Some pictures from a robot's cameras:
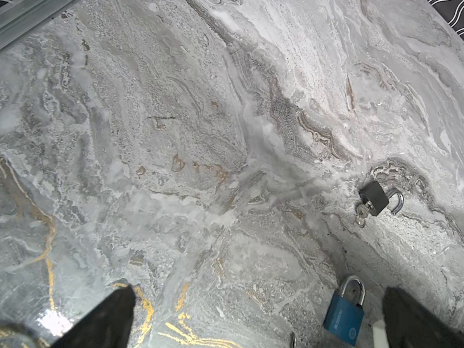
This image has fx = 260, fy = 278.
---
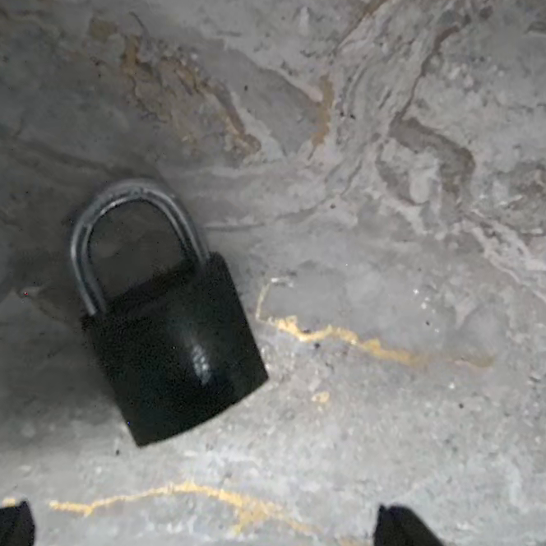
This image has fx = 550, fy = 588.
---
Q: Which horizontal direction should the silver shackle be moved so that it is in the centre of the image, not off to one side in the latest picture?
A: Right.
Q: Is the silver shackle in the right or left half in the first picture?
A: Right.
